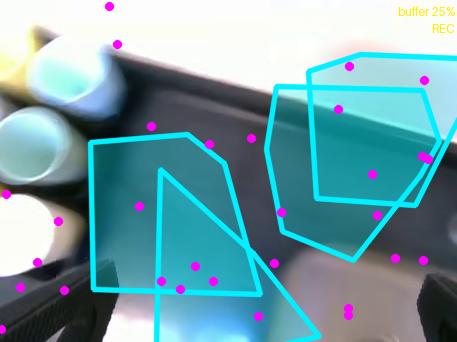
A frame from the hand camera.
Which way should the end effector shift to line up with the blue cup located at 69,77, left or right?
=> left
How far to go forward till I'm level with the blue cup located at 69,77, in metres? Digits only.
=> 0.229
